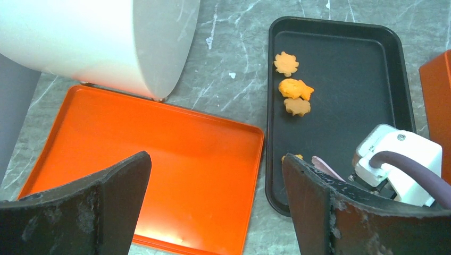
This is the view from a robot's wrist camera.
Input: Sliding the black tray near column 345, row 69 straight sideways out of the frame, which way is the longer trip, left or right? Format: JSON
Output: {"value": "left"}
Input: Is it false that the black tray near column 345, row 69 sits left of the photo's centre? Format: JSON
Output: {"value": "yes"}
